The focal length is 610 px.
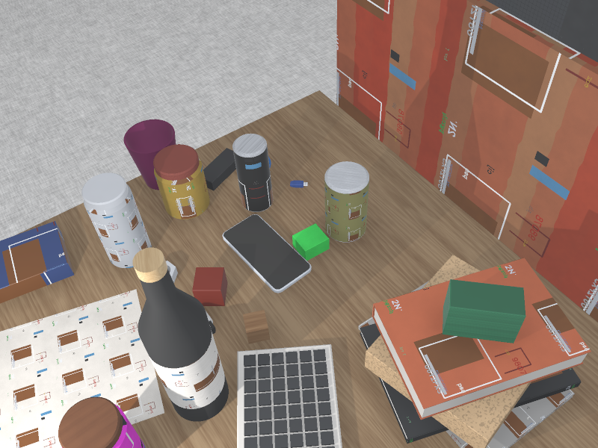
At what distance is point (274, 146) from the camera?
112.2cm

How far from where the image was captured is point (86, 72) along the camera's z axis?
8.571 ft

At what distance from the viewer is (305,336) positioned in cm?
86.5

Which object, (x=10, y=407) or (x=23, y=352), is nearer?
(x=10, y=407)

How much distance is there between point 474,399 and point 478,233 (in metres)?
0.324

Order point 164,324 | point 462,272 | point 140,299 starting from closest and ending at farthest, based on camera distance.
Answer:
point 164,324, point 462,272, point 140,299

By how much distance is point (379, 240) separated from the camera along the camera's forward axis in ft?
3.183

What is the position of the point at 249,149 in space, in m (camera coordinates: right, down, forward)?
(-0.075, -0.113, 0.924)

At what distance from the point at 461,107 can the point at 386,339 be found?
0.413m

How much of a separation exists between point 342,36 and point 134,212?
541 millimetres

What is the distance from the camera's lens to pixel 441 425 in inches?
29.55

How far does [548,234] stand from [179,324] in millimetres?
597

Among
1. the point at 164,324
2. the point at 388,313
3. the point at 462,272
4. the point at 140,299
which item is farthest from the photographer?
the point at 140,299

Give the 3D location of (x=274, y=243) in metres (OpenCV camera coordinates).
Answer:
(-0.039, 0.030, 0.966)

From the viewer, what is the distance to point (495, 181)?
3.223 feet

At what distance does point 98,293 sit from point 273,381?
317mm

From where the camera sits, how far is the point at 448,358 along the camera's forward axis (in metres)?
0.727

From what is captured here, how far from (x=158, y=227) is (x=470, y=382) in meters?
0.557

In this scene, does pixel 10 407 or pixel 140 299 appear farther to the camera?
pixel 140 299

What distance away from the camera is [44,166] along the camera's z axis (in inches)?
88.28

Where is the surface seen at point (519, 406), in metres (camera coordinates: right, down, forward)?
(0.280, 0.233, 0.776)

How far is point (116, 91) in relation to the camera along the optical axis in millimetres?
2516

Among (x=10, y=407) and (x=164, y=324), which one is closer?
(x=164, y=324)
